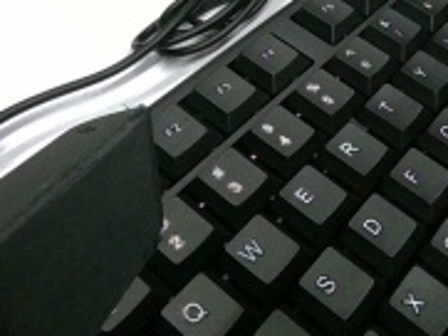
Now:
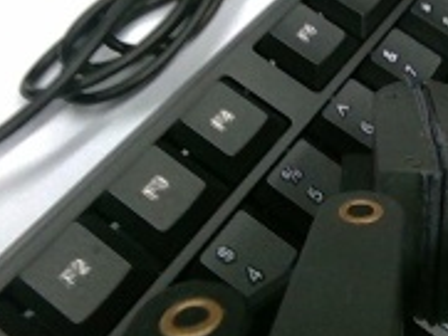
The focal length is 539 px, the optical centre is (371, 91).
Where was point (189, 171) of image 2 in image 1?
[246, 82]
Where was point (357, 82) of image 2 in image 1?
[361, 39]
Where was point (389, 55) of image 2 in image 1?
[384, 23]
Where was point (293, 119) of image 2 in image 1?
[315, 60]
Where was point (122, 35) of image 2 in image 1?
[197, 16]
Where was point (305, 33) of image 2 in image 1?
[327, 8]
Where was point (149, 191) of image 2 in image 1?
[220, 90]
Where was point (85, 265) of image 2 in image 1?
[179, 127]
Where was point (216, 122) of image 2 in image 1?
[265, 55]
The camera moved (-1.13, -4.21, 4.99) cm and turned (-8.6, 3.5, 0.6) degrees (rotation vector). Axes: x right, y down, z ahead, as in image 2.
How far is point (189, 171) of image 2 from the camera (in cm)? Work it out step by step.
Match in image 1: (246, 82)
Lens distortion: small
Corrected for the turn = (246, 82) rotated by (8.6, -3.5, -0.6) degrees = (208, 1)
Disparity in y = 1 - 171 = -170 px
Pixels from centre = 1 - 91 = -90 px
Depth = (focal length × move down - pixels from centre × move ahead) / disparity = (539 × (-4.21) - (-90) × 4.99) / (-170) = (-2269.19 - (-449.1)) / (-170) = -1820.09 / (-170) = 10.7 cm
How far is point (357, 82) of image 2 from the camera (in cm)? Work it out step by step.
Match in image 1: (361, 39)
Lens distortion: small
Corrected for the turn = (361, 39) rotated by (8.6, -3.5, -0.6) degrees = (326, -45)
Disparity in y = -45 - 82 = -127 px
Pixels from centre = -45 - 91 = -136 px
Depth = (focal length × move down - pixels from centre × move ahead) / disparity = (539 × (-4.21) - (-136) × 4.99) / (-127) = (-2269.19 - (-678.64)) / (-127) = -1590.55 / (-127) = 12.5 cm
